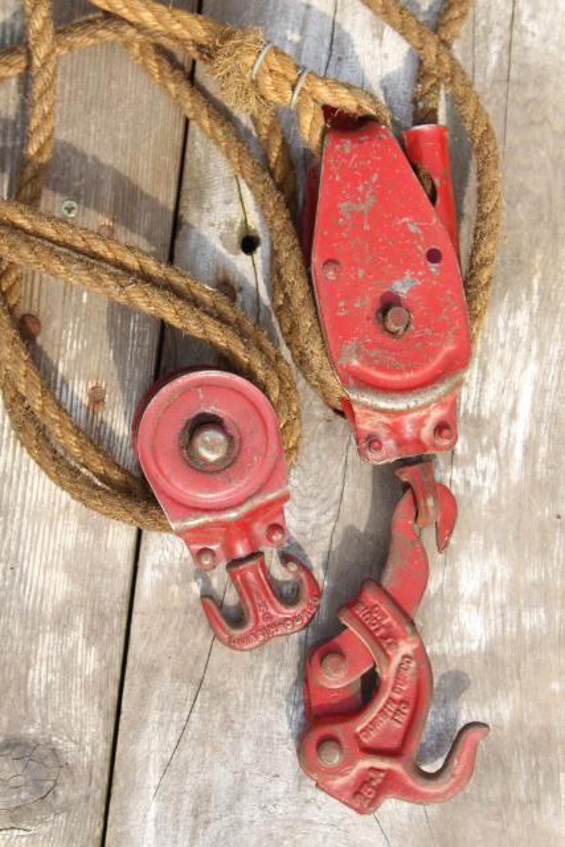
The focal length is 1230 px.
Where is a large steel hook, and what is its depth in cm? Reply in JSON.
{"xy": [263, 604], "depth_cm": 63.3}
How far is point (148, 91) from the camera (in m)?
0.67
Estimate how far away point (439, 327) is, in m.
0.60
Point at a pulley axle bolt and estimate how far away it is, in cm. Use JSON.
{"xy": [209, 447], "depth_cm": 59.4}
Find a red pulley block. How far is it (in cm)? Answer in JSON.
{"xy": [224, 491], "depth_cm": 60.3}
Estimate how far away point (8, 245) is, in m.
0.60
